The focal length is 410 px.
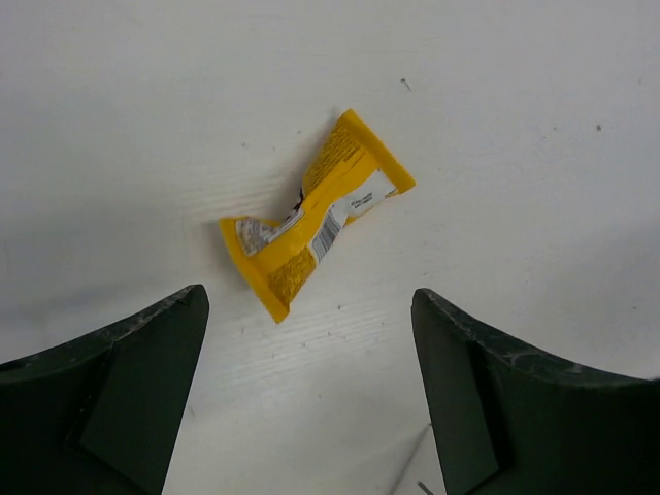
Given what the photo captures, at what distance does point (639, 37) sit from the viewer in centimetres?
37.9

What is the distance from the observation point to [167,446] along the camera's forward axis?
0.373 ft

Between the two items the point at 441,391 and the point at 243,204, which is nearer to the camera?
the point at 441,391

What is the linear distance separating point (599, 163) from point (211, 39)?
1.137 feet

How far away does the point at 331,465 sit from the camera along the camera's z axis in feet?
0.912

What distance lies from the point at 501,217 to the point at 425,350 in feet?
0.765

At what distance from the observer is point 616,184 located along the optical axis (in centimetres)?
37.5

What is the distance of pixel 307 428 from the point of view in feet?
0.888

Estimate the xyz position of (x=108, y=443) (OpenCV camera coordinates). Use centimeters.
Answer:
(-4.4, 4.0, 8.3)

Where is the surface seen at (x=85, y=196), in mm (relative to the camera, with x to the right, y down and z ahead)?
(-129, -30, 218)

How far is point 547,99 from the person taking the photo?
339mm

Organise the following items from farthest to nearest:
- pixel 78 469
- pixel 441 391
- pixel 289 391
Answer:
pixel 289 391
pixel 441 391
pixel 78 469

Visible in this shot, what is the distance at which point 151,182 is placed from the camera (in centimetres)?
22.9

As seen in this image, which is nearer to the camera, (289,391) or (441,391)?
(441,391)

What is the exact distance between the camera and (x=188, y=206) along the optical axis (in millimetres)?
237

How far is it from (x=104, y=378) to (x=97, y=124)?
7.25 inches

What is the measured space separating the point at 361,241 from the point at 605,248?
25.5cm
